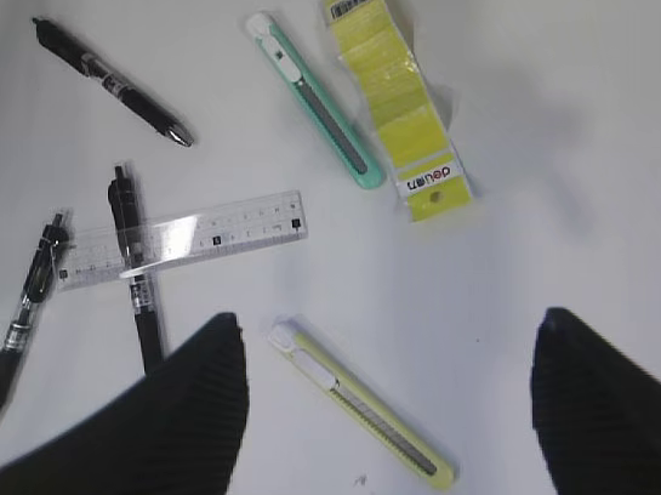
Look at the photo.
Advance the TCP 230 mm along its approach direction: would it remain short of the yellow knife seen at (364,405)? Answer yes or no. no
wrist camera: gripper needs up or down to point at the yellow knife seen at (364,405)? down
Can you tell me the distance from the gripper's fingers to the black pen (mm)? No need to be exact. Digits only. 295
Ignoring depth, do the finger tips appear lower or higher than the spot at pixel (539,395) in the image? higher
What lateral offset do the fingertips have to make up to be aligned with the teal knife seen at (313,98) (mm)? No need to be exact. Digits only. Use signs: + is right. -37
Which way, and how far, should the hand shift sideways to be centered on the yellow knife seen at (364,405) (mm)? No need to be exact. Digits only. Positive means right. -9
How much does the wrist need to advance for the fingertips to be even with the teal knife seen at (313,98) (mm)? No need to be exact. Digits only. 246
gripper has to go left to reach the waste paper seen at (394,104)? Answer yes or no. no
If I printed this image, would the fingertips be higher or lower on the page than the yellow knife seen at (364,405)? higher
